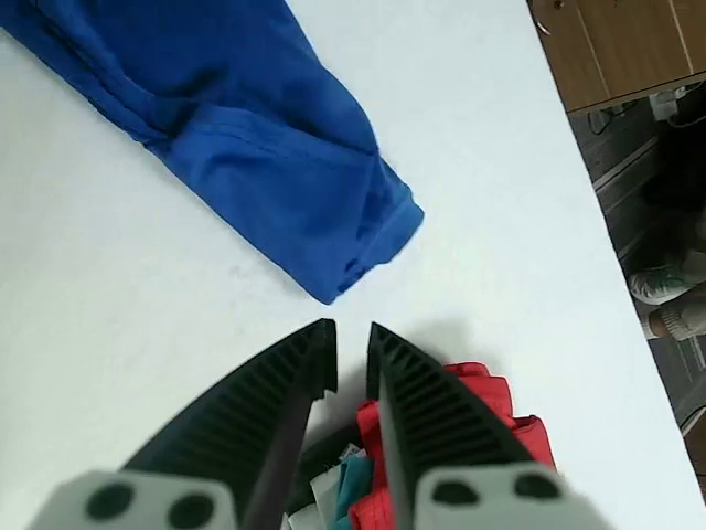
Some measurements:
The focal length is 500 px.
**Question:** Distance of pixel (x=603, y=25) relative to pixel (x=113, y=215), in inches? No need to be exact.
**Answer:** 42 in

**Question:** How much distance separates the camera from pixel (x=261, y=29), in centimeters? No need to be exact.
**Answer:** 30 cm

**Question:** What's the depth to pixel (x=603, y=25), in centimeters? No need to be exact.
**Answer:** 100 cm

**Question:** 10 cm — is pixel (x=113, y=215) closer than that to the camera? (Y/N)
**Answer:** N

